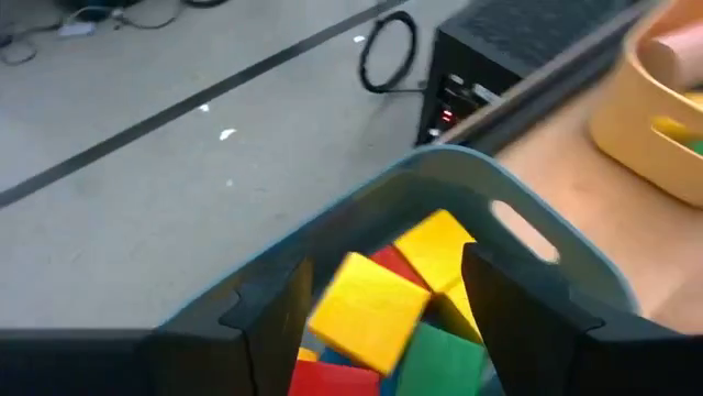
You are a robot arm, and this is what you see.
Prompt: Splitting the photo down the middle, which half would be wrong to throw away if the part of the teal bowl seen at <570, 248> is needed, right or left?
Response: right

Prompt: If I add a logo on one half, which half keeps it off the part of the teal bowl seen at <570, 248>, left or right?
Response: left

